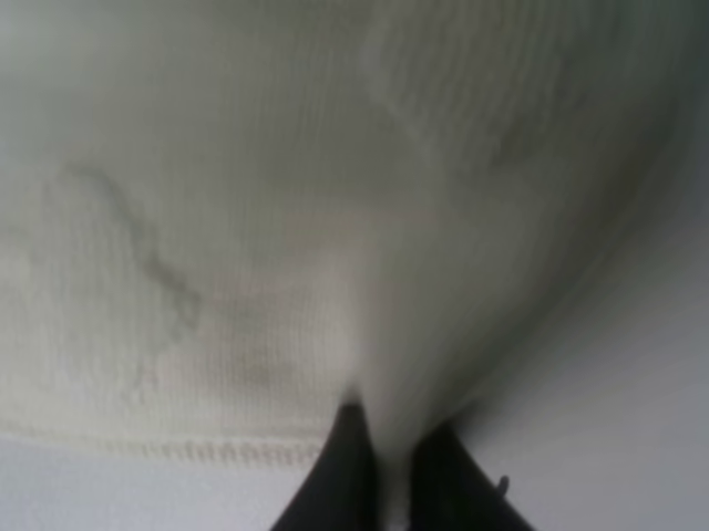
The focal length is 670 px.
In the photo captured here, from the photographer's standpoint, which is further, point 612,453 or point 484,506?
point 612,453

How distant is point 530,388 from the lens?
0.108 metres

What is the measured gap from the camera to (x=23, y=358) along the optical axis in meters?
0.117

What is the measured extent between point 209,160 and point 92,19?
0.024 metres

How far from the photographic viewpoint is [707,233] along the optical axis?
94mm

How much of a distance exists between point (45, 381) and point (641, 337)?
9.9 centimetres

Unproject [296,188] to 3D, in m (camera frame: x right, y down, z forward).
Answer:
(-0.008, -0.011, 0.100)

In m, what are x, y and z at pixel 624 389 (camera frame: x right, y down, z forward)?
(0.042, 0.020, 0.105)

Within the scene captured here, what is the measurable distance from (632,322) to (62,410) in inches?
3.85

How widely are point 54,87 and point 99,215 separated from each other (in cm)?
1.9

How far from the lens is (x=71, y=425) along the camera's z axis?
124mm

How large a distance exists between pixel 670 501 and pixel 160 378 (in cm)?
8.8

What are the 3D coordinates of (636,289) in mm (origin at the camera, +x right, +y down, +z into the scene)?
(41, 4, 99)

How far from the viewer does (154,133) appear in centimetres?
9.7

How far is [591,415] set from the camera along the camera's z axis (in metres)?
0.108

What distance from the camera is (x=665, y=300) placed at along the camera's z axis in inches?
3.90

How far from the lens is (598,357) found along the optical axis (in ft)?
0.342

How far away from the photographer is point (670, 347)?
0.334 ft

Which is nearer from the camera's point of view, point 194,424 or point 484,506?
point 484,506
